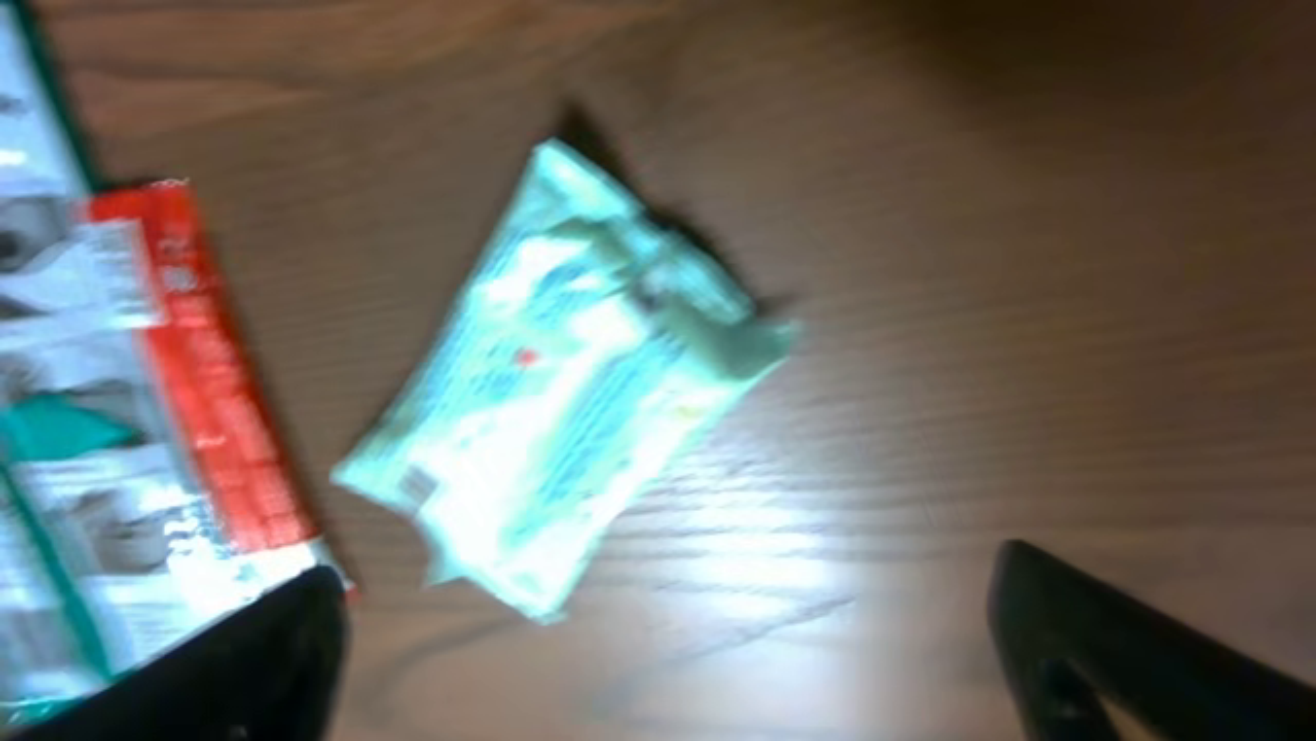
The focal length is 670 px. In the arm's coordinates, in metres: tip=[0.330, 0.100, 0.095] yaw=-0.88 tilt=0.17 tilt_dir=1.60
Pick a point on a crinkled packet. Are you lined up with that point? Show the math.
Crinkled packet: pixel (605, 346)
Going straight down, the gripper lands at: (702, 377)
Offset right in the picture ≈ -0.028 m
Offset up in the picture ≈ 0.007 m
Picture right, in the arm's axes = (cos(yaw), sin(yaw)) = (cos(-0.88), sin(-0.88)) = (0.637, -0.771)
Picture up, in the arm's axes = (-sin(yaw), cos(yaw)) = (0.771, 0.637)
Move = offset right × picture right + offset up × picture up = -0.028 × (0.637, -0.771) + 0.007 × (0.771, 0.637) = (-0.012, 0.026) m
New position = tip + move = (0.330, 0.100) + (-0.012, 0.026) = (0.318, 0.126) m
Distance to move = √((-0.012)² + 0.026²) = 0.029 m
Lined up (within 0.02 m)? 0.029 ≥ 0.02, so no
